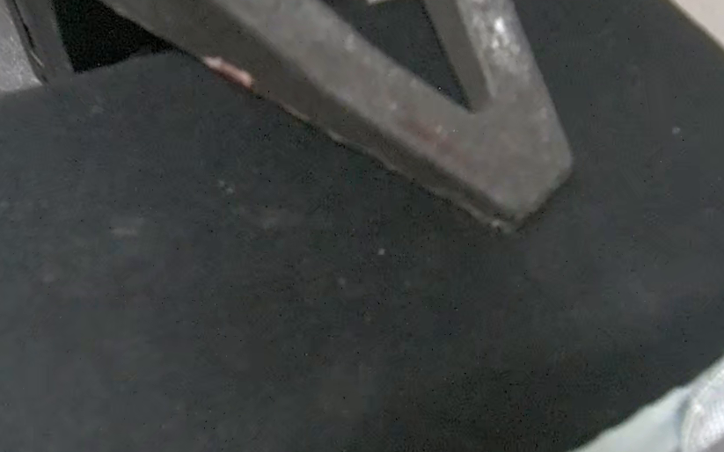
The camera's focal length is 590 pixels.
What depth does the camera see pixel (260, 132) at? Answer: 9.3 centimeters
Pixel (443, 109) is how far from the camera? Answer: 9.4 centimeters
Measure how far pixel (443, 109) and pixel (97, 121) are from each other. Answer: 5.3 centimeters
What's the distance from my viewpoint to pixel (26, 192)? Answer: 8.3 centimeters
Distance, pixel (535, 230) to pixel (17, 284)? Answer: 7.6 centimeters
what is distance of pixel (209, 45) to the camera Answer: 9.1 centimeters
In this picture, how far from the camera is pixel (17, 284)? Answer: 7.6 centimeters
What's the z-distance of pixel (97, 121) from the camera? Answer: 9.0 centimeters
